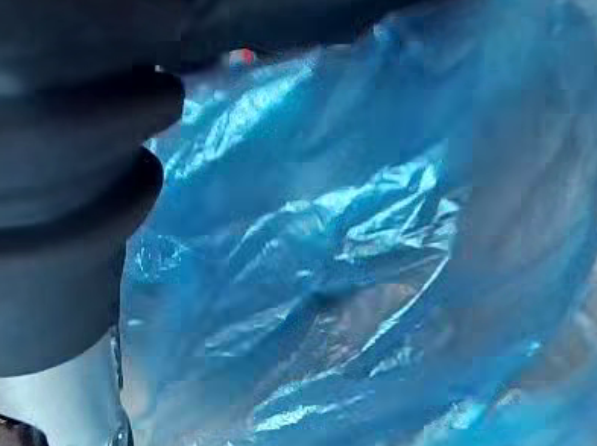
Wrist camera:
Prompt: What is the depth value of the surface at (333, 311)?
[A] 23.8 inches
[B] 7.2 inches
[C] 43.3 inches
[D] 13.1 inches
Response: B

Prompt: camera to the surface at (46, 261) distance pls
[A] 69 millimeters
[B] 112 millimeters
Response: A

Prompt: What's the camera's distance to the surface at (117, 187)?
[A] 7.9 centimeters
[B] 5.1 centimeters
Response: A

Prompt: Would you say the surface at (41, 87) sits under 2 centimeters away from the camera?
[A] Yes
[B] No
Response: B

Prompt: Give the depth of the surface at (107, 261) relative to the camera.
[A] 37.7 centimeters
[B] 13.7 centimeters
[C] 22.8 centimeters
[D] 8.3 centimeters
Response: D

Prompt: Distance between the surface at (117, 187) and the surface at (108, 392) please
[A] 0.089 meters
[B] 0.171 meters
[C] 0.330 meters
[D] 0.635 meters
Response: A

